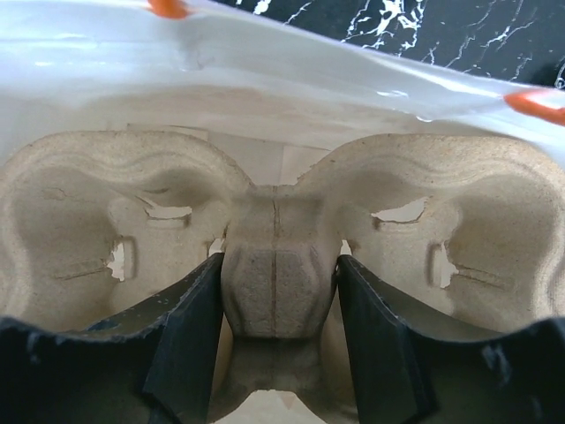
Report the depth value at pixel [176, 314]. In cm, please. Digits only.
8.4

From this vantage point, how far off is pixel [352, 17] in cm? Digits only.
31.0

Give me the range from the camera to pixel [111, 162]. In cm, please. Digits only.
13.1

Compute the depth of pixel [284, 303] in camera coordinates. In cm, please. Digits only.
12.0

